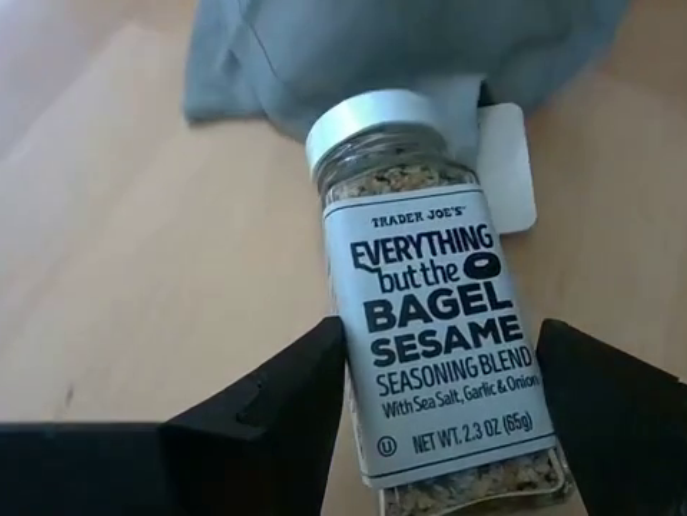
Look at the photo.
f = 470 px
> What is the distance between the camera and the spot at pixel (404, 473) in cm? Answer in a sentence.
The photo places the spot at pixel (404, 473) at a depth of 8.5 centimetres.
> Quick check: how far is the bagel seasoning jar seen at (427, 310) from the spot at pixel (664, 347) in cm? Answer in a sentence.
The distance of the bagel seasoning jar seen at (427, 310) from the spot at pixel (664, 347) is about 8.1 centimetres.
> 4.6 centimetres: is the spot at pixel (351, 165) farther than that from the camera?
yes
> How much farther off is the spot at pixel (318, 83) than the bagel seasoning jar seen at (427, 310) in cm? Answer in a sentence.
The range offset of the spot at pixel (318, 83) beyond the bagel seasoning jar seen at (427, 310) is 5.7 centimetres.
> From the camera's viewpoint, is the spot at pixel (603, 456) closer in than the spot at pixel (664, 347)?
yes
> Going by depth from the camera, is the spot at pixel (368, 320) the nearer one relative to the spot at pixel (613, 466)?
no
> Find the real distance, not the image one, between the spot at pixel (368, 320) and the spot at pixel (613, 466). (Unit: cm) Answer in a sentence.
Between the spot at pixel (368, 320) and the spot at pixel (613, 466), the distance is 5.0 centimetres.
